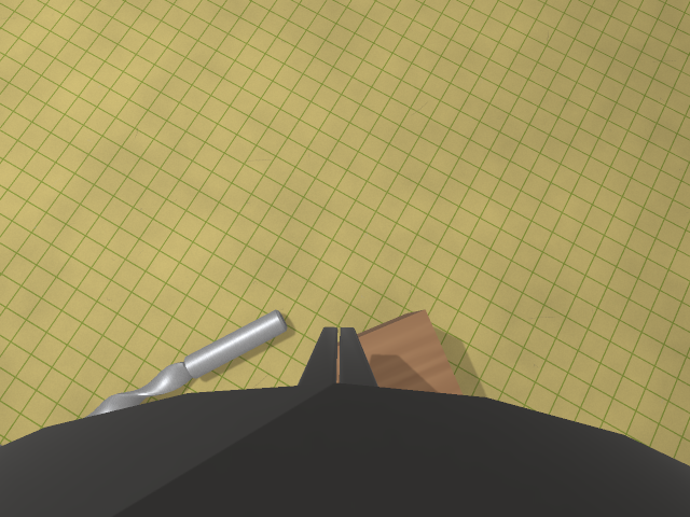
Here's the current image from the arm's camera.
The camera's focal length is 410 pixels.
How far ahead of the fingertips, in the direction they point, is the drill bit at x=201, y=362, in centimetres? Approximately 5.9 centimetres
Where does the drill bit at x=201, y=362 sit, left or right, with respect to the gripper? Left
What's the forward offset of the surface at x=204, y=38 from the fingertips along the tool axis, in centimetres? Approximately 13.3 centimetres
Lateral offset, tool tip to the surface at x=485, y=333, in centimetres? 8.1 centimetres to the right
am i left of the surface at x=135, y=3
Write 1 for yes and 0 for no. 0
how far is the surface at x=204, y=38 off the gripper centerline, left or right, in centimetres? 8.4 centimetres to the left
